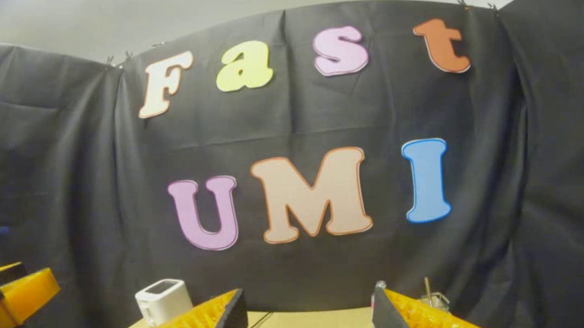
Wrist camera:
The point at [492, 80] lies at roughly 85.0 centimetres from the camera.
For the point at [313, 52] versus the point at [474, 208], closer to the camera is the point at [474, 208].
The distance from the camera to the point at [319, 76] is 96.6 centimetres.
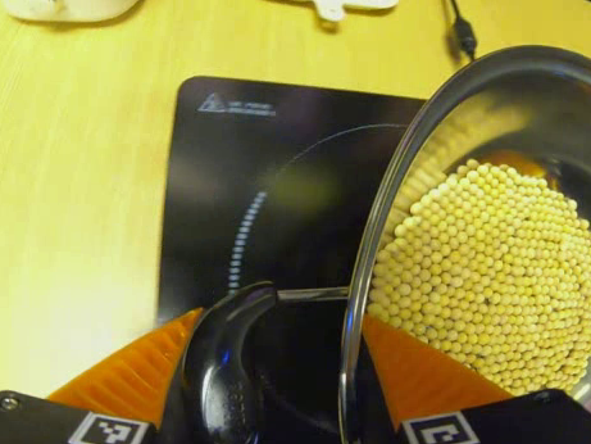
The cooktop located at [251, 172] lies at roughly 19.1 centimetres from the camera.
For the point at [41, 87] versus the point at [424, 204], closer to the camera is the point at [424, 204].
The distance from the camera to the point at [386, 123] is 21.7 centimetres.
